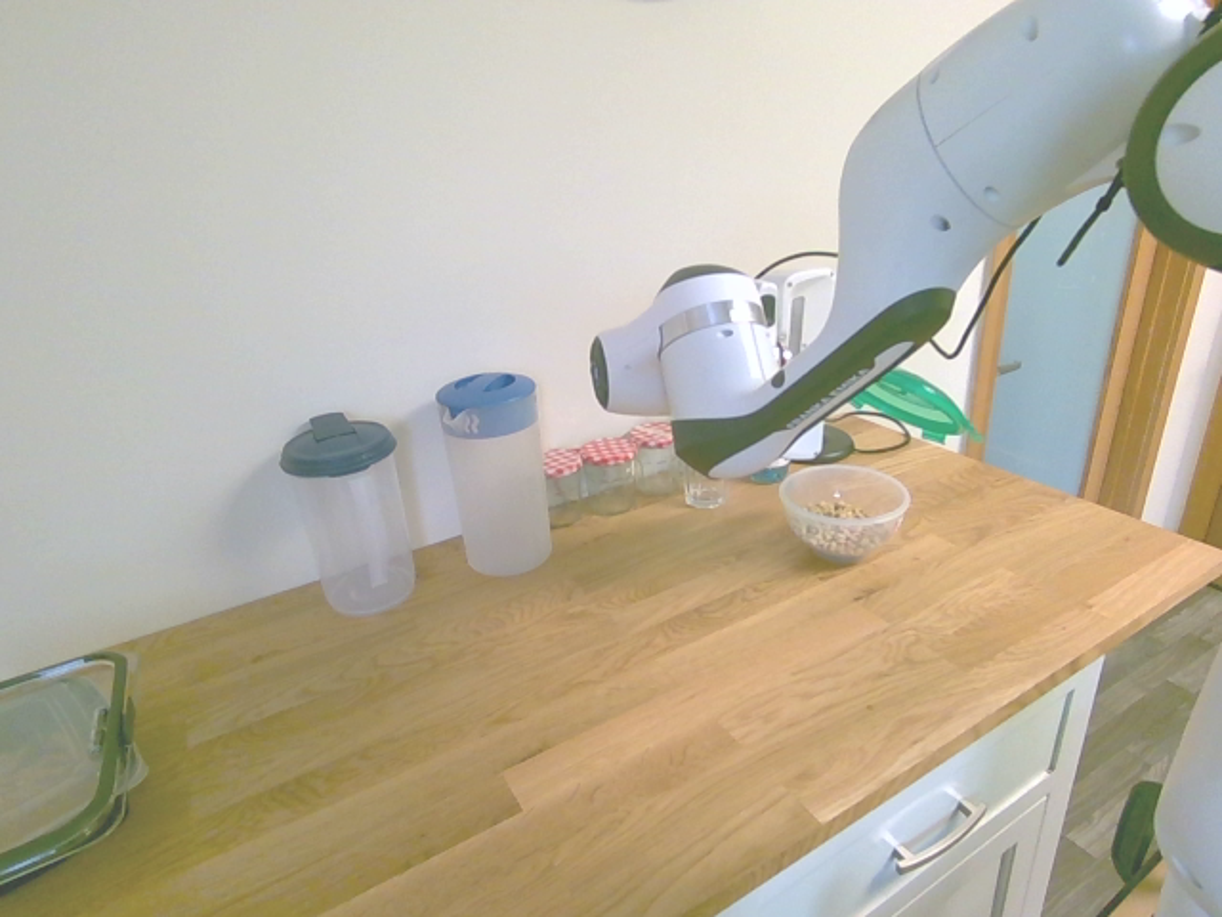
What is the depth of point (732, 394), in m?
0.585
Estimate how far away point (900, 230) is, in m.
0.443
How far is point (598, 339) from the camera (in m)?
0.688
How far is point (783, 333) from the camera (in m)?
0.735
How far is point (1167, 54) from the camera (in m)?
0.348
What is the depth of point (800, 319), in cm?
75.1
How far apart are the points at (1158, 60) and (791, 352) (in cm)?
42.4
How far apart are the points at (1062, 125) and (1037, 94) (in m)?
0.020
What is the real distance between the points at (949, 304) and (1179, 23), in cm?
16.9
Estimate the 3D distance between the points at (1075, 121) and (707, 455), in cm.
31.7
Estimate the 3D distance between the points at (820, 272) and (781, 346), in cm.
8.1
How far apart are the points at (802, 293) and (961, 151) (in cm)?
33.6
